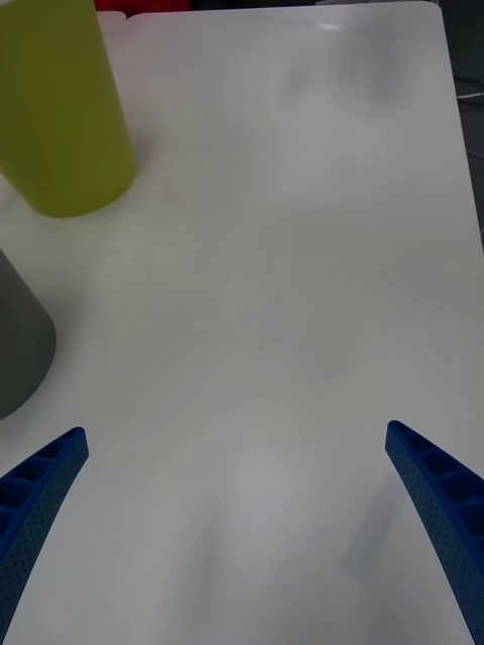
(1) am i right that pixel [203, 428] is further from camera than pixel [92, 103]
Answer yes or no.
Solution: no
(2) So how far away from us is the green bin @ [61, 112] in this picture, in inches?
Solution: 15.5
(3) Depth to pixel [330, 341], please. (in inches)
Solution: 14.8
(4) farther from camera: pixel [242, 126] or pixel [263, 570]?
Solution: pixel [242, 126]
